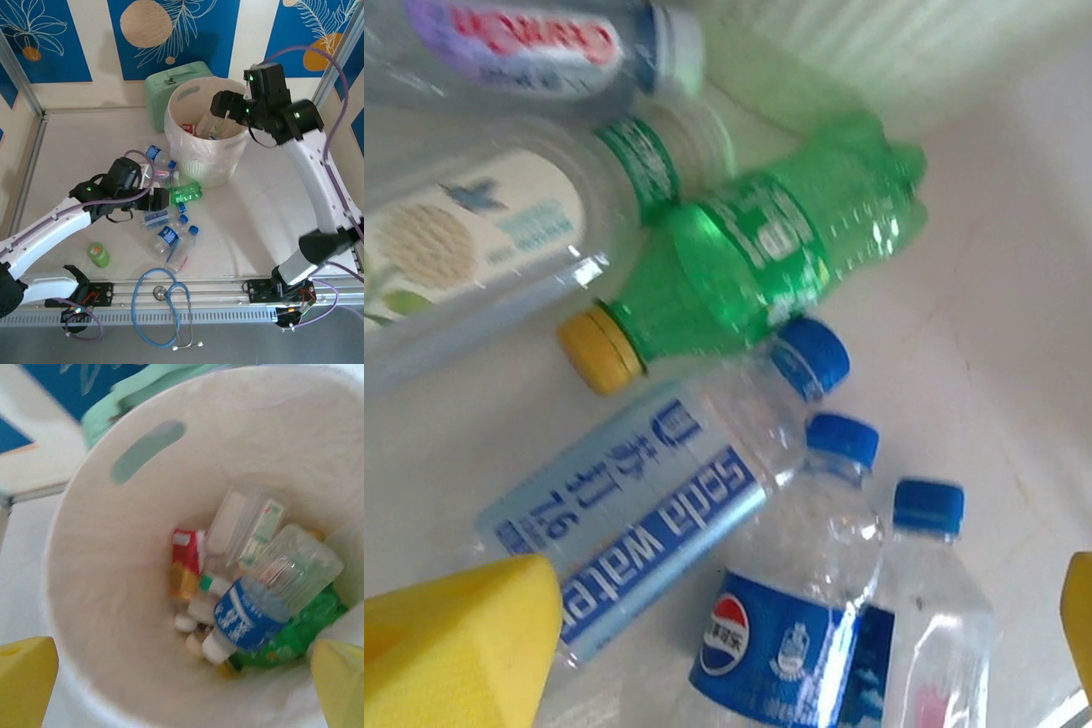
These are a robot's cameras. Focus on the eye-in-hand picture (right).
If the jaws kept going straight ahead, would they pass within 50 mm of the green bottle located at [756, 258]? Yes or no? yes
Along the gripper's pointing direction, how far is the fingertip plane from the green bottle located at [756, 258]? 131 mm.
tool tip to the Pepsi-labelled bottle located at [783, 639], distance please 123 mm in a straight line.
